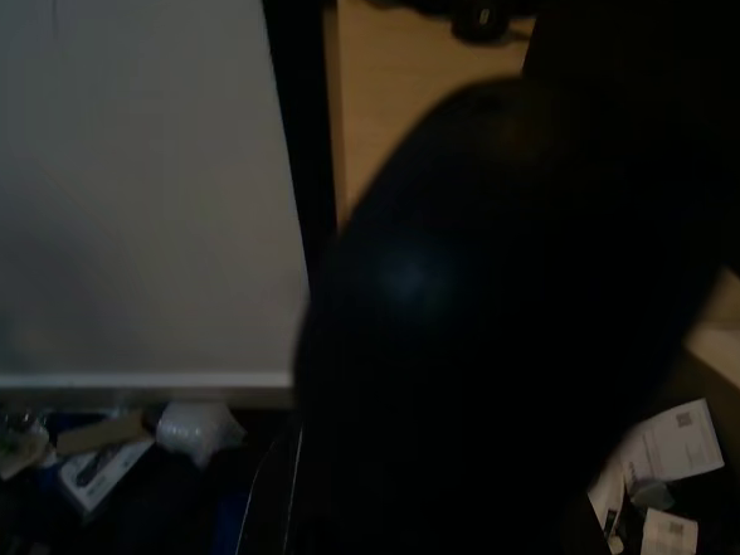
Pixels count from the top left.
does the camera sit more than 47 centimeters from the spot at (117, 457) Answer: yes
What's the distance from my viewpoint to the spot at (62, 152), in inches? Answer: 14.0 inches
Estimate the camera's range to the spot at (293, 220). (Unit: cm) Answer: 41.6 centimeters
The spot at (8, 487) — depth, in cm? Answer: 61.8 centimeters
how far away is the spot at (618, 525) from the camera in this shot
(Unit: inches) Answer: 22.6 inches
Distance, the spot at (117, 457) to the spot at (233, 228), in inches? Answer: 15.7 inches
